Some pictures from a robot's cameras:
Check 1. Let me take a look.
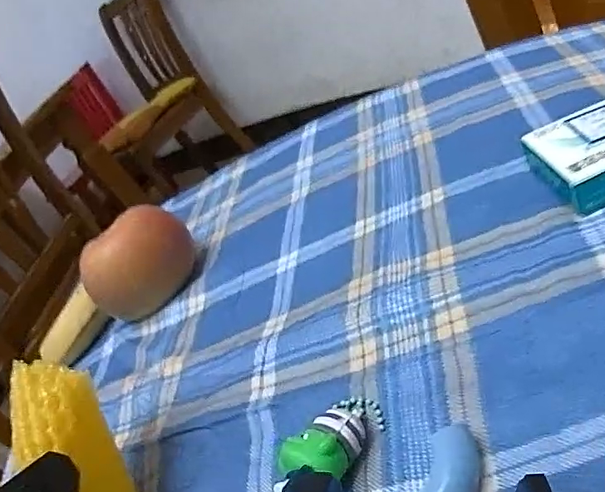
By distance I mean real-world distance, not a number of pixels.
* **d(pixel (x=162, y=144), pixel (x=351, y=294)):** 62 inches
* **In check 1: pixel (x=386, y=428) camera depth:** 7 inches
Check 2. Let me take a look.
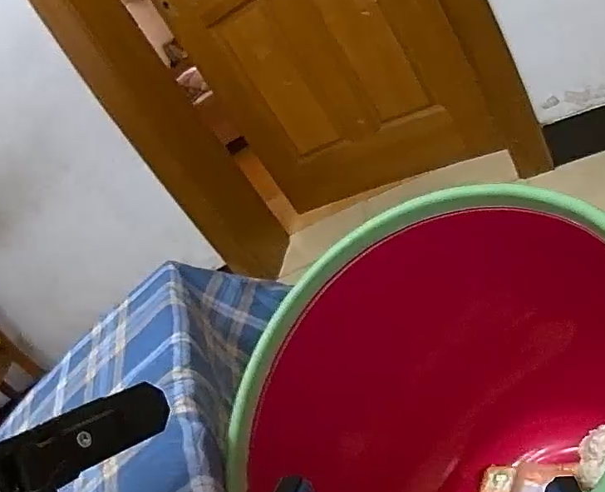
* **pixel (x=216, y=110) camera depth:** 68 inches
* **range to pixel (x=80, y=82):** 51 inches
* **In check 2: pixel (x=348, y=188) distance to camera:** 68 inches
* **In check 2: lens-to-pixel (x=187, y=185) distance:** 57 inches
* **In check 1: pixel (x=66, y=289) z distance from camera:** 41 inches
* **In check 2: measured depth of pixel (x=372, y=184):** 66 inches
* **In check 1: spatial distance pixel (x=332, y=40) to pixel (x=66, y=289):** 41 inches
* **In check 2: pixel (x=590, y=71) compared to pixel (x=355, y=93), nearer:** pixel (x=590, y=71)
